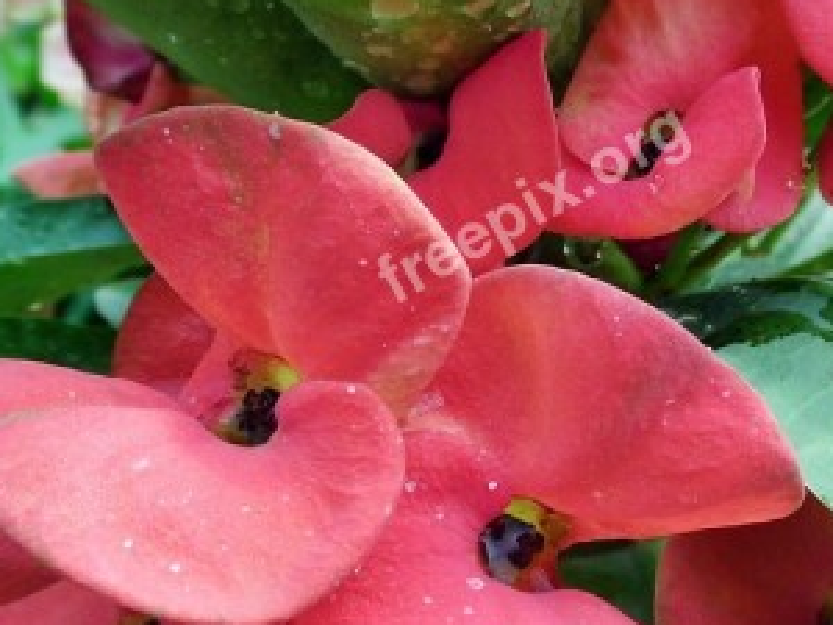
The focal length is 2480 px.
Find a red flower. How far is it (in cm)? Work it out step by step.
Location: (254, 390)
Edges: (76, 579), (381, 168)
Size in pixels = √((381 − 76)² + (579 − 168)²) = 512 px
Physical size ≈ 4.0 cm
Distance = focal length × physical size / size in pixels = 2480 × 4.0 / 512 = 19.4 cm
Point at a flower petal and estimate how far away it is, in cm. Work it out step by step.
Location: (609, 412)
Edges: (462, 337), (798, 504)
Size in pixels = √((798 − 462)² + (504 − 337)²) = 375 px
Physical size ≈ 3.0 cm
Distance = focal length × physical size / size in pixels = 2480 × 3.0 / 375 = 19.8 cm
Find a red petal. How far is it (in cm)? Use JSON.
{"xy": [192, 498], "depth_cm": 18.4}
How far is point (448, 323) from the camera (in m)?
0.198
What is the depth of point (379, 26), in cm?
22.3
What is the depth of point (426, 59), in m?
0.228
